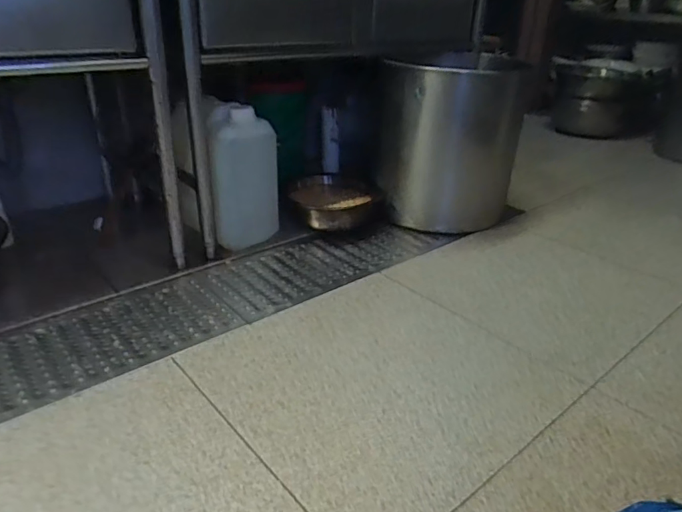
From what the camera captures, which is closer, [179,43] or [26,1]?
[26,1]

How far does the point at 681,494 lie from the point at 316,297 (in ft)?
2.543

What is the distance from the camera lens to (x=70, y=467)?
2.569 feet

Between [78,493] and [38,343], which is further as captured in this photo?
[38,343]

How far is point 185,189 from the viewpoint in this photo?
1.314 metres

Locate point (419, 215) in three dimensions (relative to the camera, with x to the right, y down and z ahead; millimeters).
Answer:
(245, -128, 1608)

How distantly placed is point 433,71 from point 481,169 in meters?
0.368

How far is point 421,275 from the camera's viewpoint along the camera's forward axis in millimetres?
1371

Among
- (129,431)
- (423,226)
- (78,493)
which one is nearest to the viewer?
(78,493)

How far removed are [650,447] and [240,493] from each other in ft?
2.231

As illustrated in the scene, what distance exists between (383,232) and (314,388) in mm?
728

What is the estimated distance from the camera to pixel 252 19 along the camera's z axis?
124.7cm

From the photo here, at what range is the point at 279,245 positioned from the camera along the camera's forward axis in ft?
4.936

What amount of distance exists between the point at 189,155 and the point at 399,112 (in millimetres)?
629

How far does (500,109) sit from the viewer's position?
62.53 inches

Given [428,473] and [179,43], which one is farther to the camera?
[179,43]

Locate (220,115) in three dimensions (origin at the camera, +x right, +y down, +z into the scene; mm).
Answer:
(-299, -350, 1278)

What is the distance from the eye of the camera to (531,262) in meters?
1.464

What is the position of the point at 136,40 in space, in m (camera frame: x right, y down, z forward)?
(-0.433, -0.457, 1.092)

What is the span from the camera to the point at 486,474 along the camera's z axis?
804mm

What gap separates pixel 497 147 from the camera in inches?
64.31

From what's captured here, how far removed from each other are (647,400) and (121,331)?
41.43 inches

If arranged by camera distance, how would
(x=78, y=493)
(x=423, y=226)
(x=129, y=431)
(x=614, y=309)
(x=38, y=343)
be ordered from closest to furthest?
(x=78, y=493) → (x=129, y=431) → (x=38, y=343) → (x=614, y=309) → (x=423, y=226)
